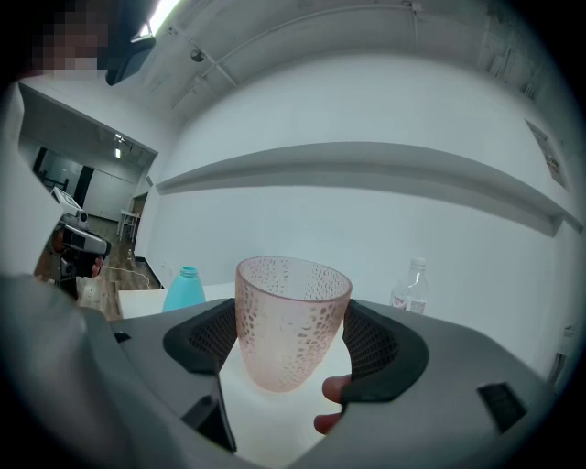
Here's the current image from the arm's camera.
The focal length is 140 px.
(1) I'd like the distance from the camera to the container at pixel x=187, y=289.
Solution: 6.2 inches.
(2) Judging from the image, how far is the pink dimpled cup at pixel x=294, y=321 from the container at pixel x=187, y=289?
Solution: 7.1 inches.
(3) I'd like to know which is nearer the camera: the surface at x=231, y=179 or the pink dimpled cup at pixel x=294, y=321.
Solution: The pink dimpled cup at pixel x=294, y=321.
